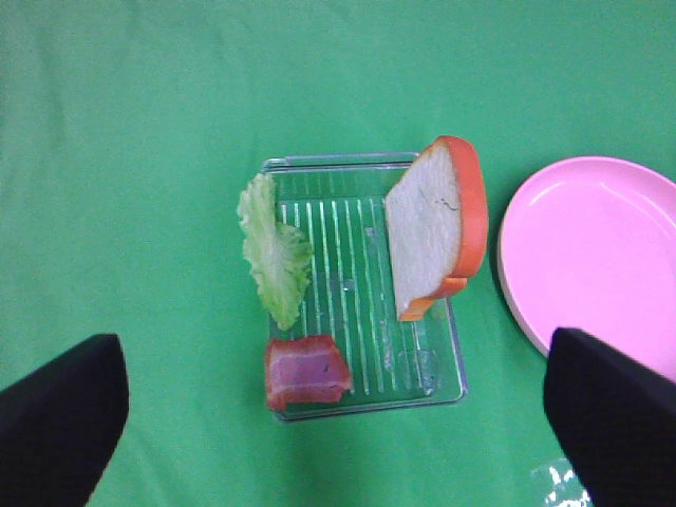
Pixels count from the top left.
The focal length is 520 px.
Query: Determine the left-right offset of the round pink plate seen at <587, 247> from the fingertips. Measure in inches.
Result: Just about 8.8 in right.
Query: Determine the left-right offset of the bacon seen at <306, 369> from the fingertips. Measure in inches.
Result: Just about 0.7 in left.
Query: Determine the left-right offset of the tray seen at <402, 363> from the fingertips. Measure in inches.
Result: Just about 2.2 in right.
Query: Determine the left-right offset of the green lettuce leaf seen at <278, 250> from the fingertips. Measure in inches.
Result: Just about 1.6 in left.
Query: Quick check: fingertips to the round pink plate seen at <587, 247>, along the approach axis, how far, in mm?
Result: 319 mm from the fingertips.
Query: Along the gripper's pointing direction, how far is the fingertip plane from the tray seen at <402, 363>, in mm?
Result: Around 241 mm forward.
